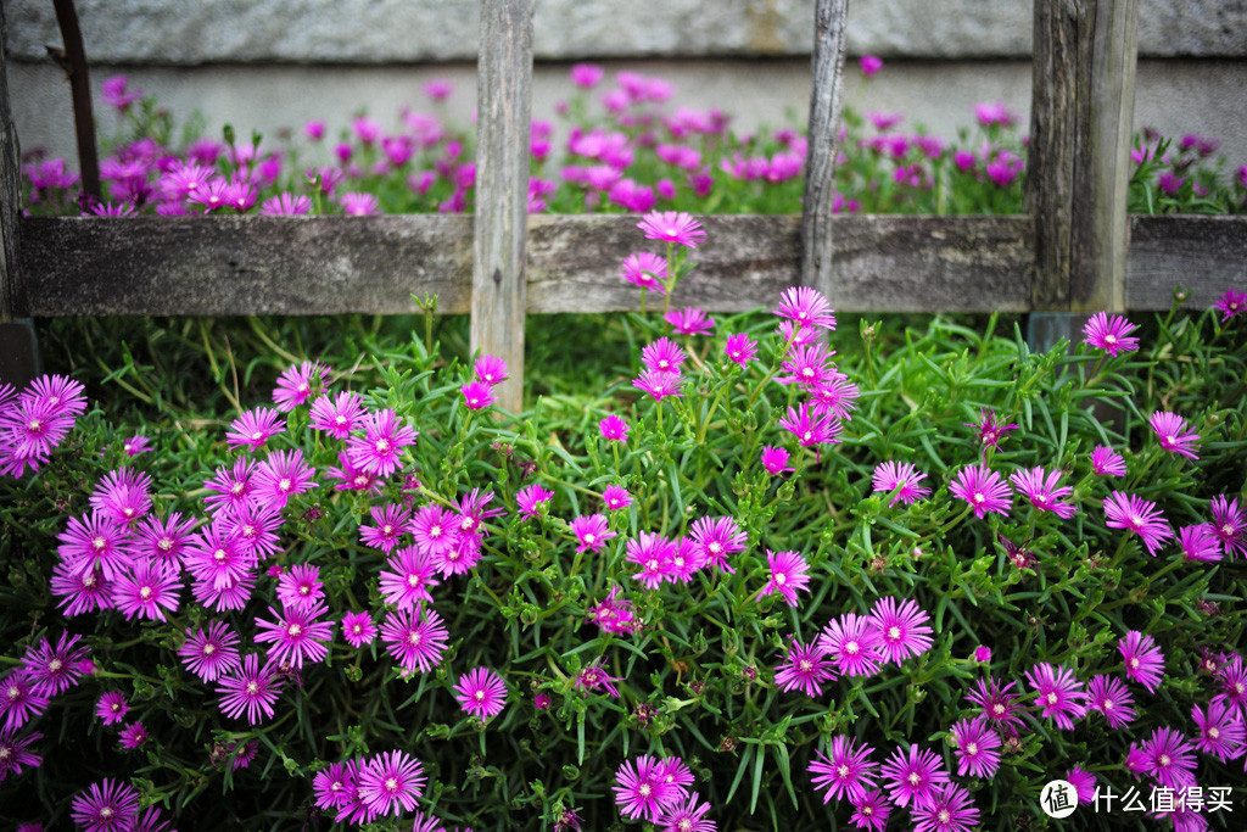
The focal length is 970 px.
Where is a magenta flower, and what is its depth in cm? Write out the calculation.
Position in the image: (296, 634)
Edge pixels: (256, 641), (331, 627)
Apparent size = sqrt((331 - 256)^2 + (641 - 627)^2) = 76 px
Physical size ≈ 4.7 cm
Depth = focal length * physical size / apparent size = 970 * 4.7 / 76 = 60.0 cm
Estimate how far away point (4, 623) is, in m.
0.622
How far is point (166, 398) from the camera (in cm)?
79.9
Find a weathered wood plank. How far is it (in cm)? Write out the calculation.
Position in the image: (245, 263)
Edge pixels: (23, 267), (469, 263)
Apparent size = sqrt((469 - 23)^2 + (267 - 263)^2) = 446 px
Physical size ≈ 33.8 cm
Depth = focal length * physical size / apparent size = 970 * 33.8 / 446 = 73.5 cm
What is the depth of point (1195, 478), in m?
0.693
